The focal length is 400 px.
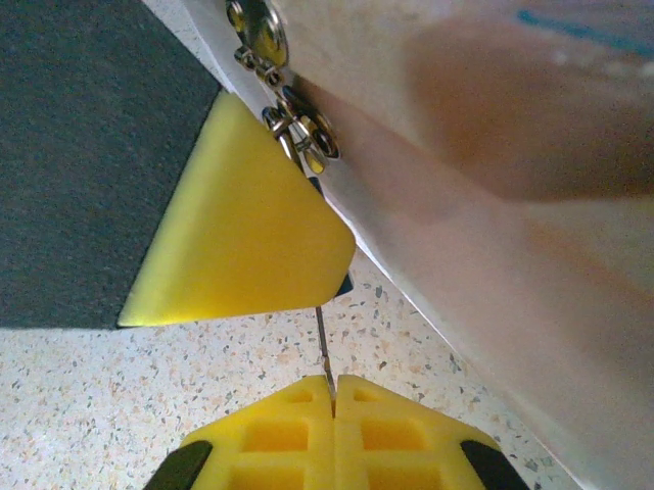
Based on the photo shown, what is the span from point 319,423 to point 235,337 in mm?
121

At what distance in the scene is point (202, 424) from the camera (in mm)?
171

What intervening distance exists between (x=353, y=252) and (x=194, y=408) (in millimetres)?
135

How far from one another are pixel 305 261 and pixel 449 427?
0.123 ft

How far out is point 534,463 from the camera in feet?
0.39

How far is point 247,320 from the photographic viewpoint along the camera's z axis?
18.5 cm

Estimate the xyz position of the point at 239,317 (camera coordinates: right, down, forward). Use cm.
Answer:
(-4.2, 3.2, 18.7)

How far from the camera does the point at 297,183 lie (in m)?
0.07

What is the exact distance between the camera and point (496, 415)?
12.9cm

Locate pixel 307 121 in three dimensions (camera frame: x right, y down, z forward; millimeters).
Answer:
(-5, -28, 87)

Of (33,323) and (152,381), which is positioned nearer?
(33,323)

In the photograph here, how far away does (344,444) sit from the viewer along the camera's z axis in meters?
0.06

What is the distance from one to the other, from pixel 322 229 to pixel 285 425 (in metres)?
0.04

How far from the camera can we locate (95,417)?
19.7cm

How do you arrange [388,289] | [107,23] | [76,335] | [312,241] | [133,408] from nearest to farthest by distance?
1. [107,23]
2. [312,241]
3. [388,289]
4. [133,408]
5. [76,335]

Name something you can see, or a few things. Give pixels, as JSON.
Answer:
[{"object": "key", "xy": [323, 342]}, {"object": "small silvery hasp rings", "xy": [307, 132]}]

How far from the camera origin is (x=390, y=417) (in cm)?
7.2

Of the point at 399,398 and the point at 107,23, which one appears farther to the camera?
the point at 399,398
